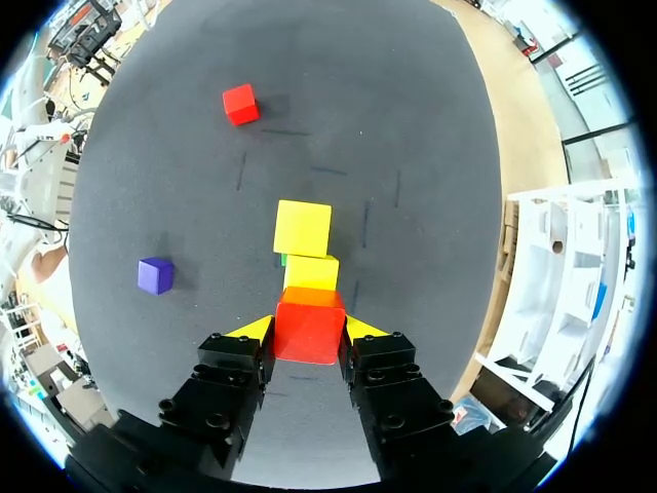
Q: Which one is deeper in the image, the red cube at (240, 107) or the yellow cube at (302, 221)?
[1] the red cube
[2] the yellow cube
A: [1]
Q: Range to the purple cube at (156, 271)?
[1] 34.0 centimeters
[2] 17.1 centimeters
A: [2]
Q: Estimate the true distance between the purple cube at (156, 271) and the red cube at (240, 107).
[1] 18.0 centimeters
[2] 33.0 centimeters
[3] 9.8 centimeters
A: [1]
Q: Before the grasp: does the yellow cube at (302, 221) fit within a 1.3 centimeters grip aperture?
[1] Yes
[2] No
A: [2]
